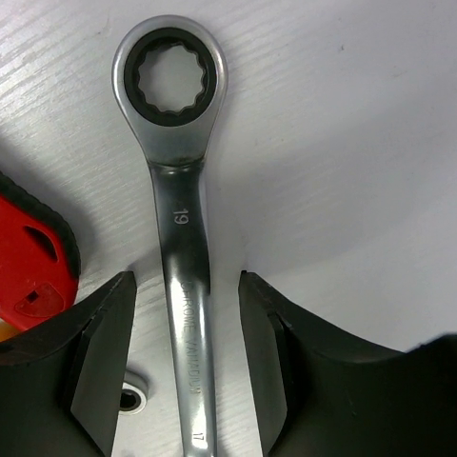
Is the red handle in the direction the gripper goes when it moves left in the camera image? yes
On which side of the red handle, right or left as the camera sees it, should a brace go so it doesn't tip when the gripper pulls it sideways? right
